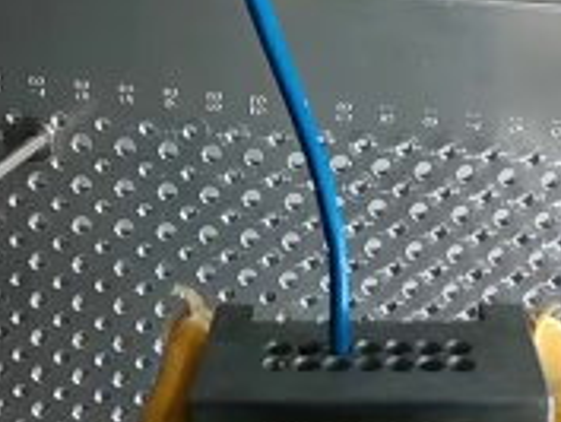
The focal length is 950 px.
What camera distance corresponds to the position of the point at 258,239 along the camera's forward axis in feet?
1.51

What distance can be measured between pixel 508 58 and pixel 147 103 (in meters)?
0.17

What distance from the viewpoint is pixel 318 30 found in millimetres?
427

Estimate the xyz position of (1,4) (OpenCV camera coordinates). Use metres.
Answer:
(-0.122, -0.091, 0.434)

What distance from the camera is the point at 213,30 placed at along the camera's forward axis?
43.1 centimetres

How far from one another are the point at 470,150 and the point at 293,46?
9.5cm

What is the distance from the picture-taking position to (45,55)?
439 mm

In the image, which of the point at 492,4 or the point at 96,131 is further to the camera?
the point at 96,131

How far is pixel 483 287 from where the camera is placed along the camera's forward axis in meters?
0.46

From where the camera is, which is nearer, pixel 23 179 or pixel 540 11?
pixel 540 11

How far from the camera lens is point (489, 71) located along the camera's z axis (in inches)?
16.84

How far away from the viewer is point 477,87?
16.94 inches

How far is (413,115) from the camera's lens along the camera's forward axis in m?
0.44

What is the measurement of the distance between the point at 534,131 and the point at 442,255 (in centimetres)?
7.3

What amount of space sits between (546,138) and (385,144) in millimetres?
75

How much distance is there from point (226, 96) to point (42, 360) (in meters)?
0.16

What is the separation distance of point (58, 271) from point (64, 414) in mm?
78

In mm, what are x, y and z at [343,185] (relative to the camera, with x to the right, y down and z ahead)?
(30, -12, 449)

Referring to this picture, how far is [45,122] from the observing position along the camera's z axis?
0.45 m

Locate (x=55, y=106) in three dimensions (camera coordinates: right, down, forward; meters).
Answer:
(-0.102, -0.048, 0.446)

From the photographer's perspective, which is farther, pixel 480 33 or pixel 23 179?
pixel 23 179
